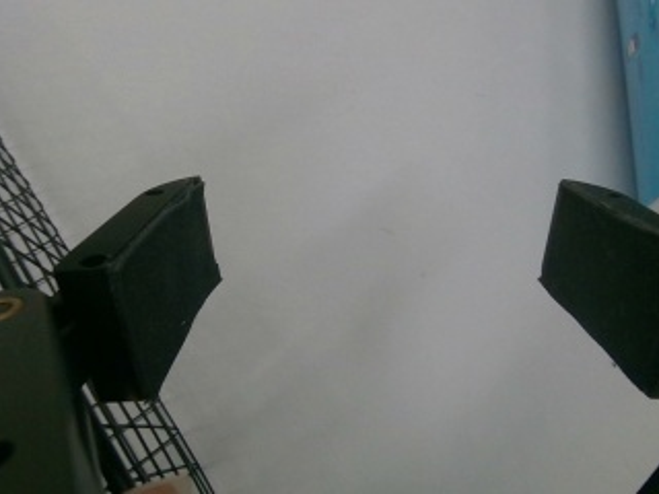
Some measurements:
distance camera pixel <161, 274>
86 mm
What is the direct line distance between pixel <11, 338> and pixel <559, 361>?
177 mm
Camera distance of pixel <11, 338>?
65 mm
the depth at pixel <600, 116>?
226 mm
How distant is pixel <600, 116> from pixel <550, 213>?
71 mm
